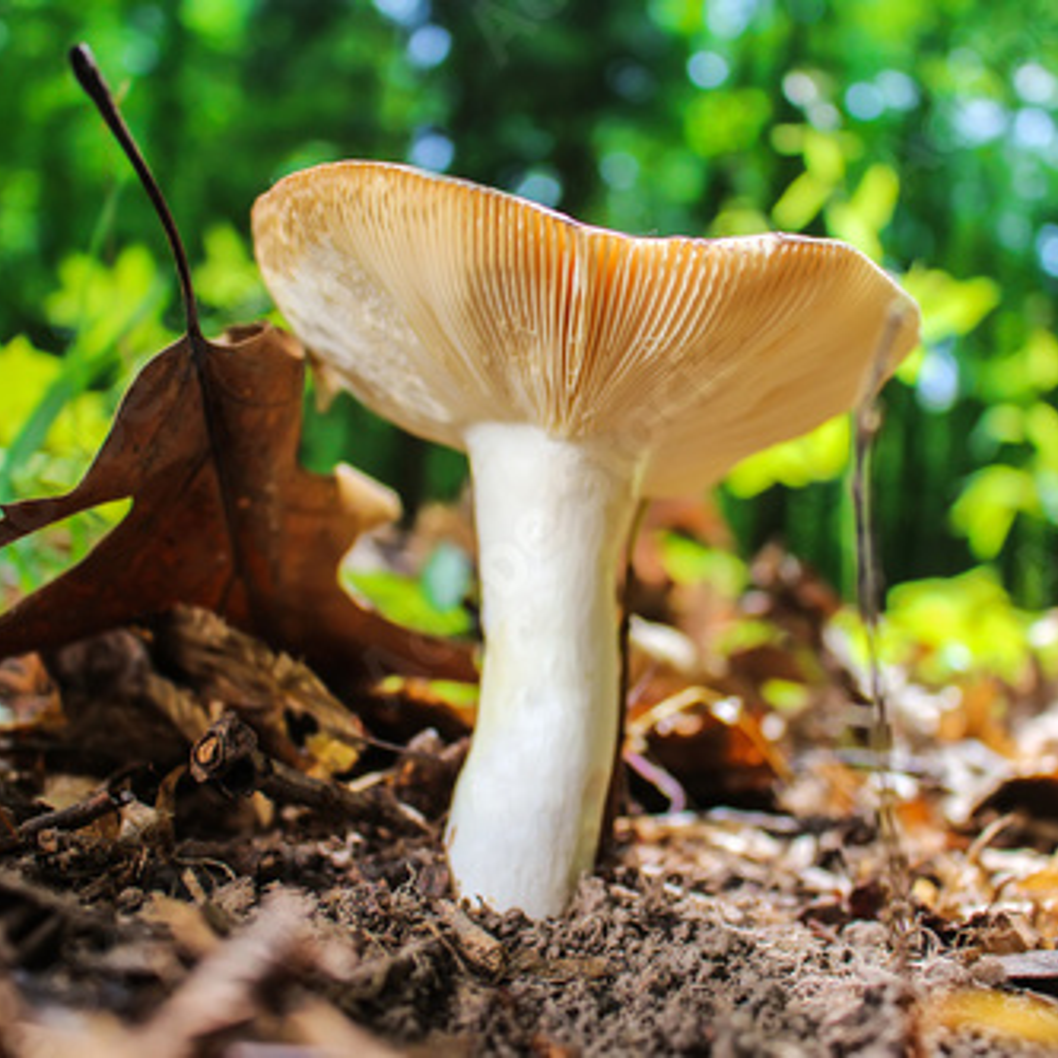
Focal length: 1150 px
Q: Pick the farther one: the white mushroom stem @ (538, 665) or the dry stick @ (872, 624).
A: the white mushroom stem
Q: How far does the mushroom lie from the point of view of this shot? A rough figure will do. Write numbers in words.
A: seventeen centimetres
Q: From the camera, how far is the fallen leaf @ (211, 503)? A rough figure will do. Write numbers in words.
A: eighteen centimetres
Q: How far does point (236, 408) lie from the point of view of this shot? A rough figure will do. Write numbers in words.
A: seventeen centimetres
Q: Estimate depth: point (703, 722). A rough figure will do. Write numbers in words.
A: twenty-two centimetres
Q: How far from the camera would you say point (211, 608) is? A rough figure will do. Write numbers in words.
A: nineteen centimetres
Q: need distance the fallen leaf @ (211, 503) to the white mushroom stem @ (538, 665)
A rough figure will do. Write numbers in words.
A: six centimetres
